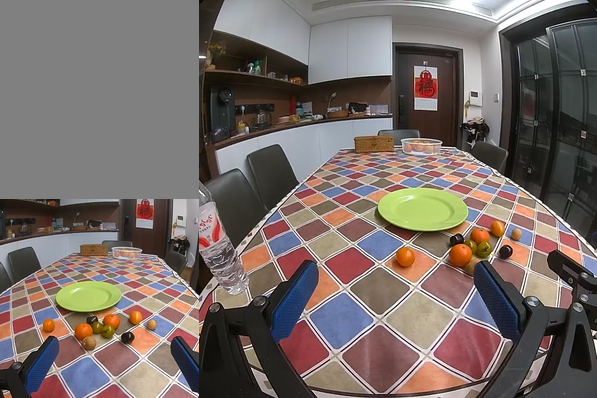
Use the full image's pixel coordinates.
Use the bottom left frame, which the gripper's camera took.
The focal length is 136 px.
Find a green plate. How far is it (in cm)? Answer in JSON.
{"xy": [89, 295], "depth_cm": 47.2}
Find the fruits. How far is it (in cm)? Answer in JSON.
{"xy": [97, 327], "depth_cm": 30.1}
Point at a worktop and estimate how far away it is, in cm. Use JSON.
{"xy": [135, 376], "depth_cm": 21.0}
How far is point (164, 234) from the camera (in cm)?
236.6
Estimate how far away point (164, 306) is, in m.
0.426
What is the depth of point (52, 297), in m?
0.463
